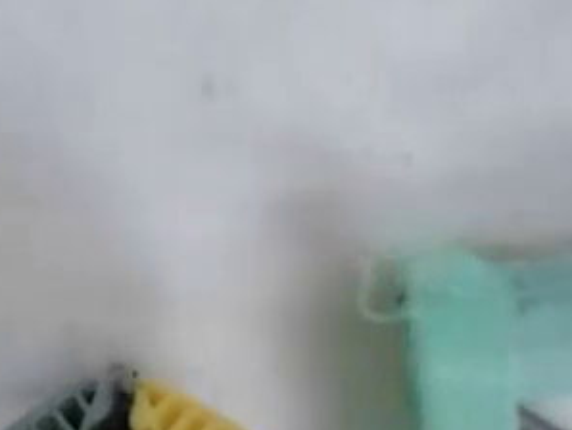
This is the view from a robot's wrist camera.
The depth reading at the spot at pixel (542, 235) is 14.3 centimetres.
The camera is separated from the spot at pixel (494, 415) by 14.8 centimetres.
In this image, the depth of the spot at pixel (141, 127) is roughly 12.8 centimetres.
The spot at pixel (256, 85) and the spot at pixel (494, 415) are 6.8 centimetres apart.
